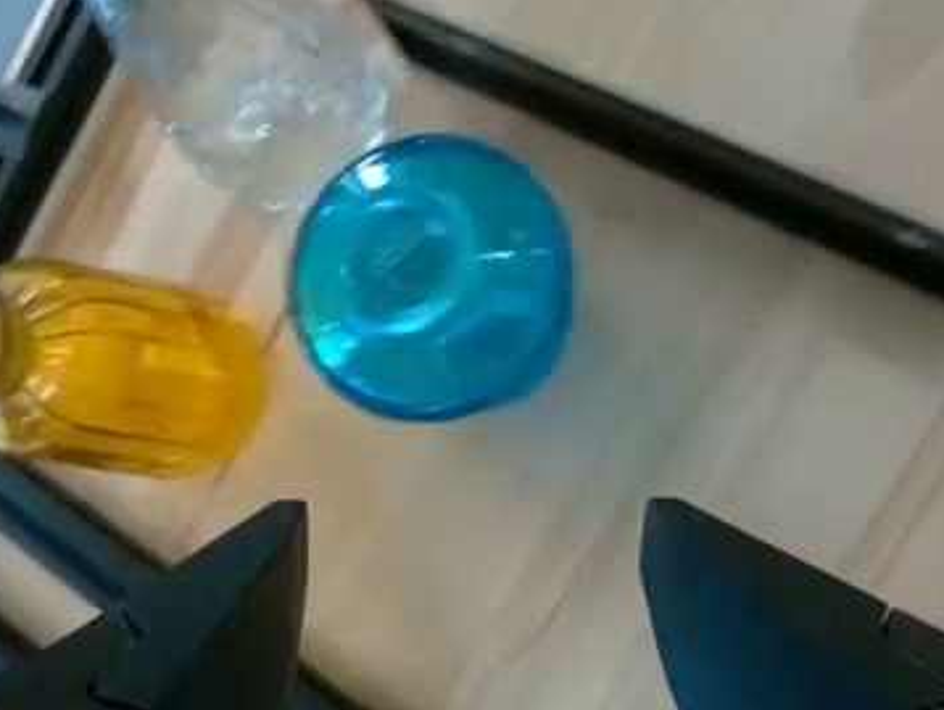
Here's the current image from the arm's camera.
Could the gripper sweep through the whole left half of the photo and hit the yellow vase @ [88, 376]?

yes

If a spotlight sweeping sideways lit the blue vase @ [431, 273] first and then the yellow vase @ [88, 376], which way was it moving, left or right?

left

